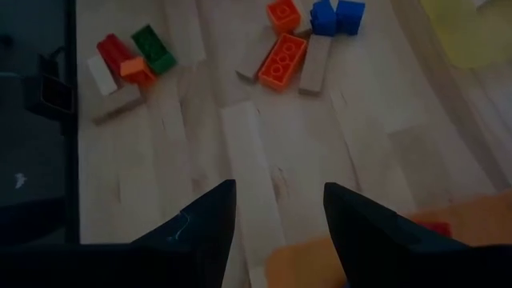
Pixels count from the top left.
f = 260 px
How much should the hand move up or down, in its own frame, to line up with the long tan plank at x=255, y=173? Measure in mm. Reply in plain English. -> It's 79 mm down in the gripper's frame.
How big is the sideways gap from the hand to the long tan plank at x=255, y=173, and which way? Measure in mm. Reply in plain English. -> 14 mm left, more or less.
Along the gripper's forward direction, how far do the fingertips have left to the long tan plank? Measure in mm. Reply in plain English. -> Around 171 mm to go.
